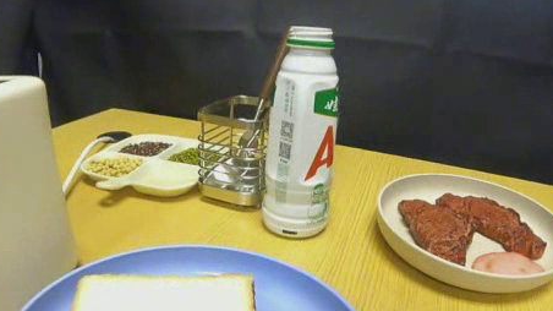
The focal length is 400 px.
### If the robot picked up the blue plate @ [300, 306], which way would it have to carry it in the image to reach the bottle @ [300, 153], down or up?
Up

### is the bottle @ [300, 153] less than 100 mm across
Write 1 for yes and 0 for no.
1

